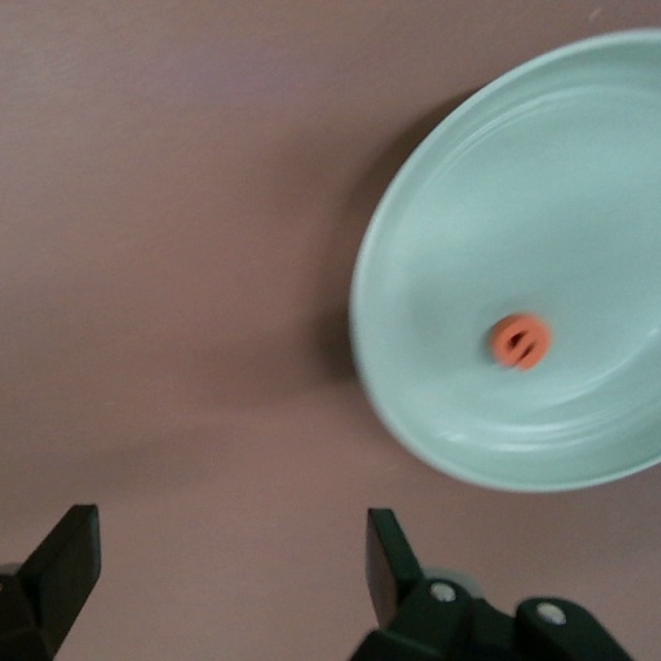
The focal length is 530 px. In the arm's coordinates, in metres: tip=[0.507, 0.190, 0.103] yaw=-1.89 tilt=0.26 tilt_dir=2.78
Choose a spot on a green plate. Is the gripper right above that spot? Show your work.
Green plate: at (551, 203)
Going straight down, the gripper lands at: (249, 373)
Gap right in the image ≈ 0.131 m
Gap up in the image ≈ 0.083 m
Image right, in the arm's axes = (cos(yaw), sin(yaw)) = (cos(-1.89), sin(-1.89)) = (-0.314, -0.949)
Image up, in the arm's axes = (-sin(yaw), cos(yaw)) = (0.949, -0.314)
Move = gap right × image right + gap up × image up = 0.131 × (-0.314, -0.949) + 0.083 × (0.949, -0.314) = (0.038, -0.150) m
Target = tip + move = (0.507, 0.190) + (0.038, -0.150) = (0.545, 0.040) m
Length of the move = √(0.038² + (-0.150)²) = 0.155 m
Lined up (within 0.02 m)? 0.155 ≥ 0.02, so no
